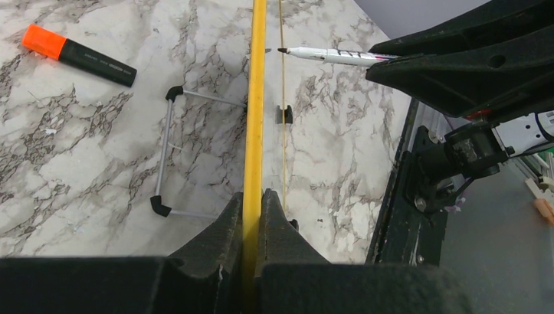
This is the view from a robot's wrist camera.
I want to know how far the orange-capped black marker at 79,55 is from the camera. 0.330 m
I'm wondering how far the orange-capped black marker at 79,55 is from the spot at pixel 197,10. 0.194 m
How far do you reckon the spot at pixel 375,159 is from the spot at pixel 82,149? 0.438 m
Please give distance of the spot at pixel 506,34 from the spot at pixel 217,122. 0.303 m
